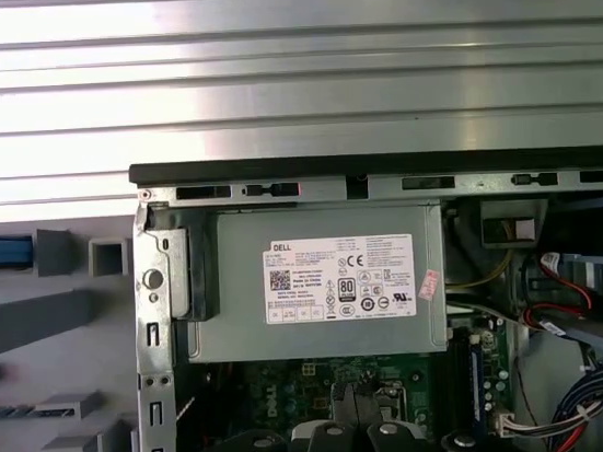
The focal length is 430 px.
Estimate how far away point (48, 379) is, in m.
0.365
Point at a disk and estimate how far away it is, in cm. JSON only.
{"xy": [4, 252], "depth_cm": 30.5}
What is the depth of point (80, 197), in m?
0.378
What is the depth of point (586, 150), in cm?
21.7
